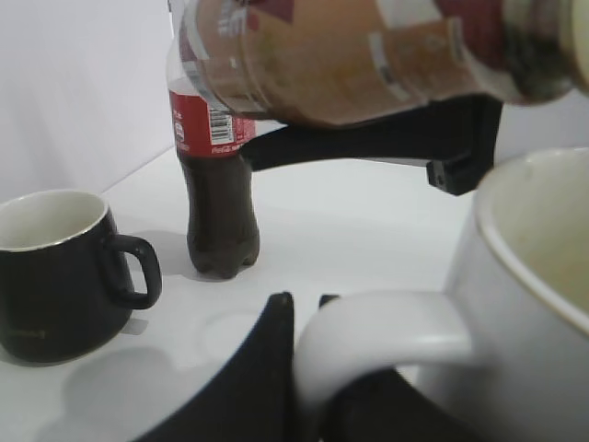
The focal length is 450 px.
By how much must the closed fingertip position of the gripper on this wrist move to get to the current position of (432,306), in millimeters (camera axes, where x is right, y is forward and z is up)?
(22, -42, 14)

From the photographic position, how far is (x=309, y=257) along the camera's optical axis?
416 millimetres

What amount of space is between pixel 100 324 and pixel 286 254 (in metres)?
0.168

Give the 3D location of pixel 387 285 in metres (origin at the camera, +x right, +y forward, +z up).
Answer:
(0.078, 0.379, -0.067)

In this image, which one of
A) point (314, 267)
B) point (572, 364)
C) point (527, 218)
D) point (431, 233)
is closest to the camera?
point (572, 364)

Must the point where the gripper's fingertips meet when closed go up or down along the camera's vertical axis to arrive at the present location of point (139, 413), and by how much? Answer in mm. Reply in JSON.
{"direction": "down", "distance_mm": 91}

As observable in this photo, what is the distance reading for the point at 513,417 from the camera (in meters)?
0.076

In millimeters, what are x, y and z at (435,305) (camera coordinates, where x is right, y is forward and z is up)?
(25, 79, -17)

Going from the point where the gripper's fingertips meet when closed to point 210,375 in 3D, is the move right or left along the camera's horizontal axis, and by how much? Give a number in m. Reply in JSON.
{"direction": "left", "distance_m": 0.057}

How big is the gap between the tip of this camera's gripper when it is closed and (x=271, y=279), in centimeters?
26.8

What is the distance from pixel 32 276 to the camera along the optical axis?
277 millimetres

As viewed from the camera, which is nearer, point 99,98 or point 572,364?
point 572,364

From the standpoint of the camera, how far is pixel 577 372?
0.063m

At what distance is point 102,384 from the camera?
289 mm

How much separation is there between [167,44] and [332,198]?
1.065 feet

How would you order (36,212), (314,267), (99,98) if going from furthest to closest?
(99,98) > (314,267) > (36,212)

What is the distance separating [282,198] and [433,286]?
0.668 ft

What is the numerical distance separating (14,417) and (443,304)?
287 mm

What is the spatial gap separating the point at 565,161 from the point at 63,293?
0.285 m

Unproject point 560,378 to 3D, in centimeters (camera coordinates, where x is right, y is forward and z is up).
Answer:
(3.8, 6.6, -2.5)

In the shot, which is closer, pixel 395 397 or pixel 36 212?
pixel 395 397

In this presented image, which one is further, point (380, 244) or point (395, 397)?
point (380, 244)

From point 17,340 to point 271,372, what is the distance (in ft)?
0.920

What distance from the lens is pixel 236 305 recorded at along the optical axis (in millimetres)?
357

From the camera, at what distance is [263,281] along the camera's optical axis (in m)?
0.384

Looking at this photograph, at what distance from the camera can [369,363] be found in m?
0.072

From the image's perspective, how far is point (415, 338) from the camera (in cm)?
7.3
